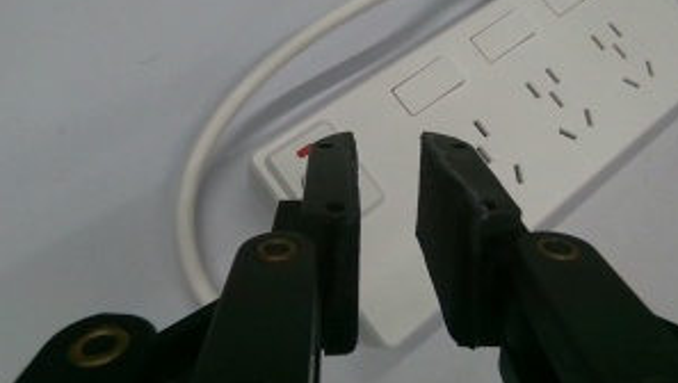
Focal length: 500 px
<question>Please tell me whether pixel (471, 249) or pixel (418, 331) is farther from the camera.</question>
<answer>Pixel (418, 331).</answer>
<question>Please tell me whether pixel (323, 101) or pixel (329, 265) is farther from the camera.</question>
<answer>Pixel (323, 101).</answer>
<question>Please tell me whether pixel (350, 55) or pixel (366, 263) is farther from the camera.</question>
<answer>Pixel (350, 55).</answer>
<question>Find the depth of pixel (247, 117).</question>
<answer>21.0 centimeters.</answer>
